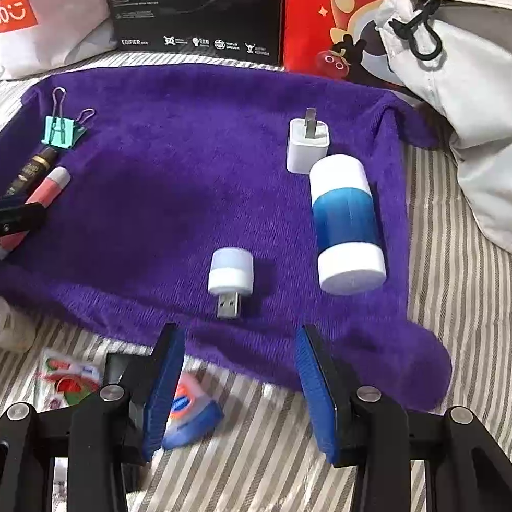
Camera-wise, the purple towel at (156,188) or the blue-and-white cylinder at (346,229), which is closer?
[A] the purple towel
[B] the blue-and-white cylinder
[B] the blue-and-white cylinder
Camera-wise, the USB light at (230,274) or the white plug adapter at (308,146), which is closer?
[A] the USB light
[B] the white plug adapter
[A] the USB light
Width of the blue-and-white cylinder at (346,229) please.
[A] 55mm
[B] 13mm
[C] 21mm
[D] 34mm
[D] 34mm
